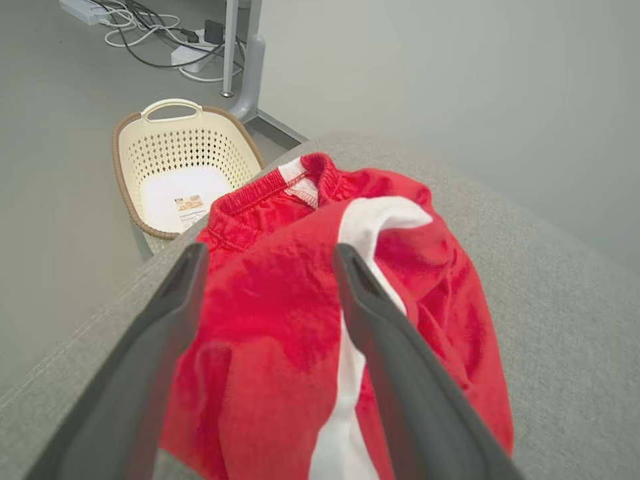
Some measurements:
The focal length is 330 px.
camera-to-cream perforated basket at column 175, row 143 distance: 66 cm
the point at column 519, row 424 depth (from camera): 19 cm
the point at column 455, row 81 z distance from camera: 54 cm
distance camera to the point at column 244, row 319: 15 cm
lens-to-point at column 105, row 37 distance: 98 cm
the point at column 613, row 311 to the point at column 343, row 451 depth separation: 14 cm
the point at column 263, row 119 distance to camera: 82 cm
distance from the cream perforated basket at column 175, row 143 to the point at column 343, row 451: 69 cm
